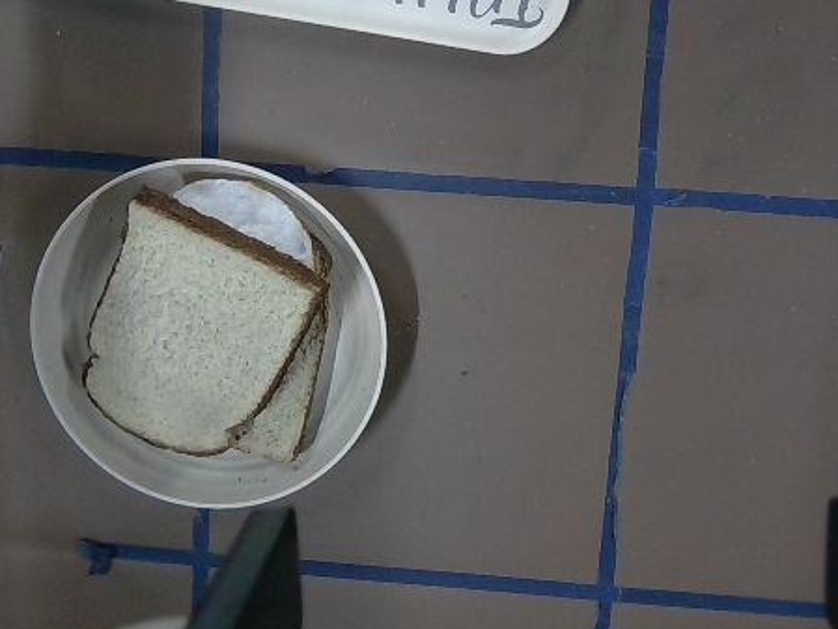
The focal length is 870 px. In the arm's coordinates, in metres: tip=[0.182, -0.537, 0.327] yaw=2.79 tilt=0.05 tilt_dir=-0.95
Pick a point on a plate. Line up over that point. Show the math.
Plate: pixel (84, 247)
Spot straight below the gripper: (542, 263)
Error right in the picture: about -0.256 m
Error up in the picture: about 0.016 m
Picture right, in the arm's axes = (cos(yaw), sin(yaw)) = (cos(2.79), sin(2.79)) = (-0.939, 0.344)
Picture up, in the arm's axes = (-sin(yaw), cos(yaw)) = (-0.344, -0.939)
Move = error right * picture right + error up * picture up = -0.256 * (-0.939, 0.344) + 0.016 * (-0.344, -0.939) = (0.235, -0.103) m
Target = tip + move = (0.182, -0.537) + (0.235, -0.103) = (0.417, -0.640) m
Length of the move = sqrt(0.235^2 + (-0.103)^2) = 0.257 m
Lined up before the move (within 0.02 m)? 0.257 >= 0.02, so no
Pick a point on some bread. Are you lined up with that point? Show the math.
Bread: pixel (204, 312)
Spot straight below the gripper: (542, 263)
Error right in the picture: about -0.179 m
Error up in the picture: about -0.018 m
Picture right, in the arm's axes = (cos(yaw), sin(yaw)) = (cos(2.79), sin(2.79)) = (-0.939, 0.344)
Picture up, in the arm's axes = (-sin(yaw), cos(yaw)) = (-0.344, -0.939)
Move = error right * picture right + error up * picture up = -0.179 * (-0.939, 0.344) + (-0.018) * (-0.344, -0.939) = (0.174, -0.045) m
Target = tip + move = (0.182, -0.537) + (0.174, -0.045) = (0.356, -0.582) m
Length of the move = sqrt(0.174^2 + (-0.045)^2) = 0.180 m
Lined up (within 0.02 m)? 0.180 >= 0.02, so no
